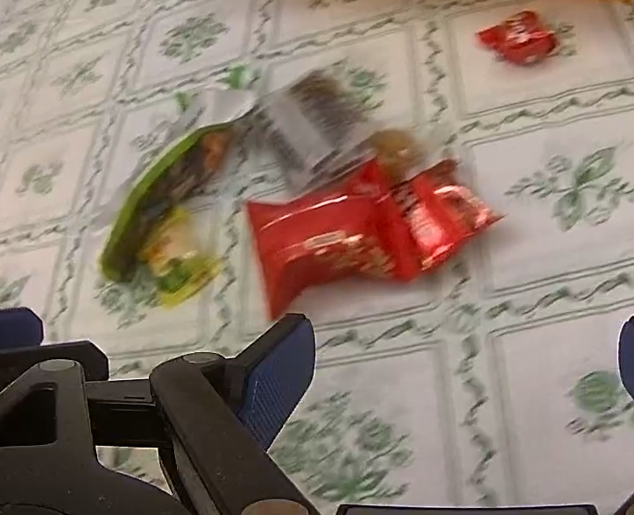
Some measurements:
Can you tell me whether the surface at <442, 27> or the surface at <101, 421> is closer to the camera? surface at <101, 421>
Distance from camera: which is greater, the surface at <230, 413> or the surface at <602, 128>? surface at <602, 128>
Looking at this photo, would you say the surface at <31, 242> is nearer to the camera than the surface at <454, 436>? No.
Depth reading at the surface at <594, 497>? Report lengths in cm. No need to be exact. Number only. 18
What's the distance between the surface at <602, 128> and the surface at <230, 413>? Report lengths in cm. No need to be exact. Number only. 22
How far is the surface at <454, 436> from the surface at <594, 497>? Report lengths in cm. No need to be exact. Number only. 5
